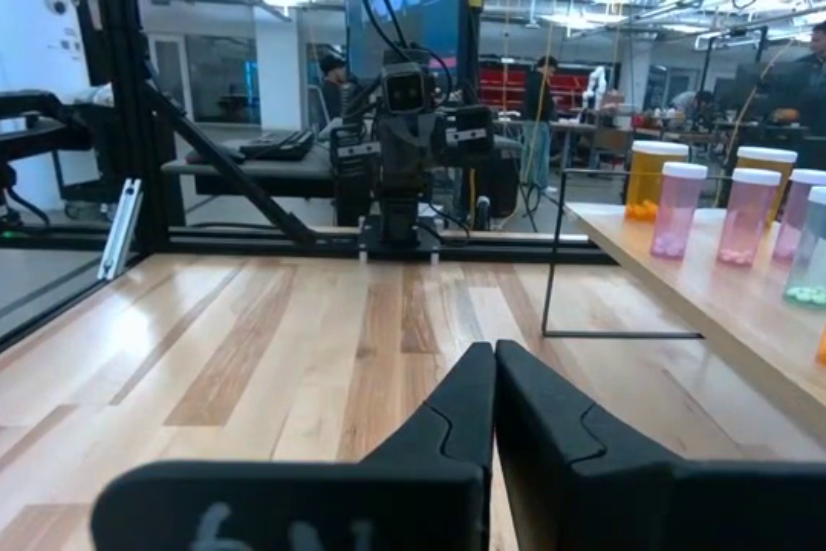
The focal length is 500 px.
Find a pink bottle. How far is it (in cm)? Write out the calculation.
Position in the image: (682, 176)
Opposite edges: (672, 257), (686, 165)
Apparent span = sqrt((686 - 672)**2 + (257 - 165)**2) = 93 px
Real span ~ 6.4 cm
Distance = focal length * real span / apparent span = 500 * 6.4 / 93 = 34.4 cm
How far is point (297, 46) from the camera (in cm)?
419.8
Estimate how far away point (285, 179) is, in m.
1.086
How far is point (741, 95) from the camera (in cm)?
428.1
